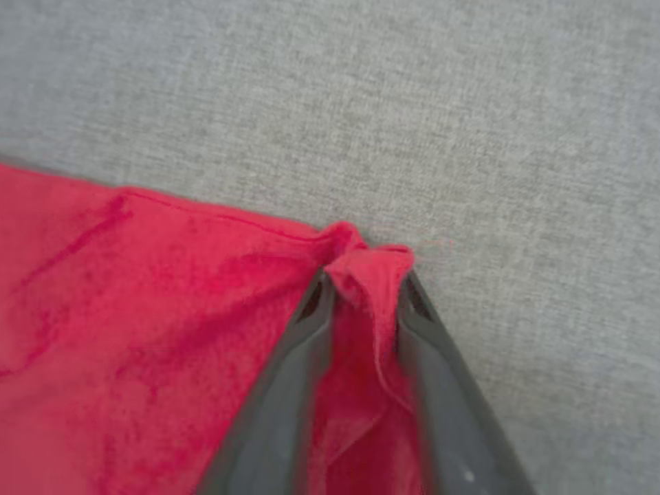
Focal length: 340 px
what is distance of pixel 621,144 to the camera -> 8.7 centimetres
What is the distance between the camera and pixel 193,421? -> 9.8 centimetres
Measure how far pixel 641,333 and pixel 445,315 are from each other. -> 5.3 centimetres
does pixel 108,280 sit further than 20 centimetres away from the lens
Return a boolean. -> False
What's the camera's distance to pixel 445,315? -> 9.1 centimetres
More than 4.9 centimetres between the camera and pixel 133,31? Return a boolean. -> True
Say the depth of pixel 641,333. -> 8.5 centimetres
